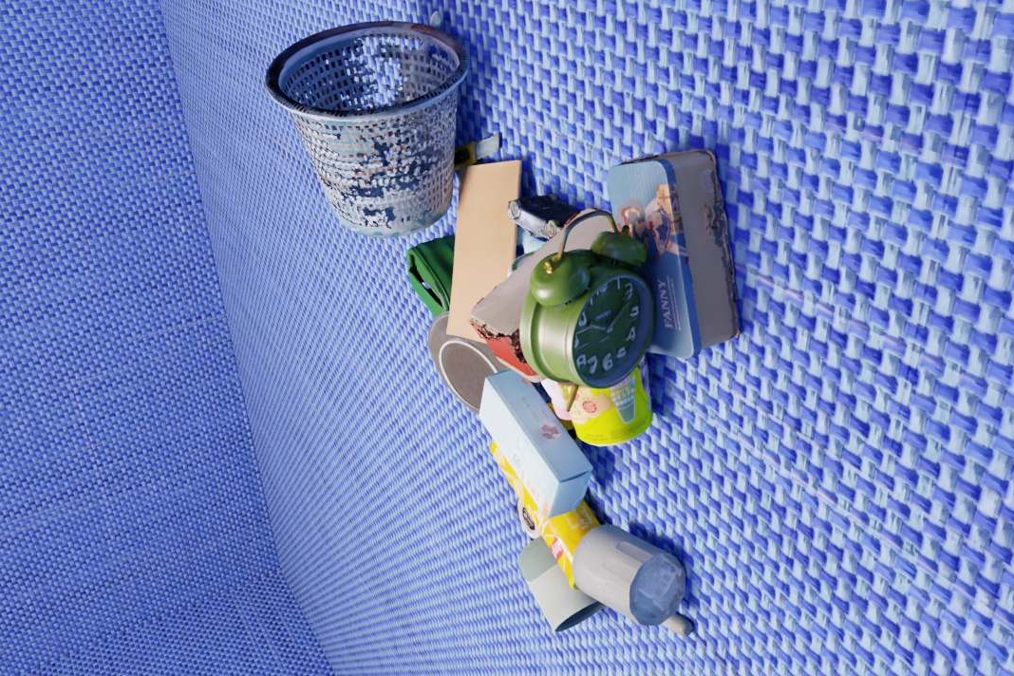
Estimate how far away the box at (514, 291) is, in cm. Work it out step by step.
Opposite edges: (596, 210), (510, 367)
Actual size across the line of sight ≈ 16.6 cm
Apparent size = √((596 − 510)² + (367 − 210)²) = 179 px
Focal length ≈ 870 px
Distance from the camera = focal length × actual size / apparent size = 870 × 16.6 / 179 = 80.7 cm
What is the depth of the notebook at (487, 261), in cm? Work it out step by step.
Opposite edges: (493, 162), (477, 341)
Actual size across the line of sight ≈ 21.2 cm
Apparent size = √((493 − 477)² + (341 − 162)²) = 180 px
Distance from the camera = focal length × actual size / apparent size = 870 × 21.2 / 180 = 102.5 cm
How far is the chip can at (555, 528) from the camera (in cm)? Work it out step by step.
Opposite edges: (489, 444), (577, 587)
Actual size across the line of sight ≈ 20.7 cm
Apparent size = √((577 − 489)² + (587 − 444)²) = 168 px
Distance from the camera = focal length × actual size / apparent size = 870 × 20.7 / 168 = 107.2 cm
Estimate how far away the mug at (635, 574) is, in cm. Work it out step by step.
Opposite edges: (575, 549), (680, 602)
Actual size across the line of sight ≈ 13.0 cm
Apparent size = √((680 − 575)² + (602 − 549)²) = 118 px
Distance from the camera = focal length × actual size / apparent size = 870 × 13.0 / 118 = 95.8 cm
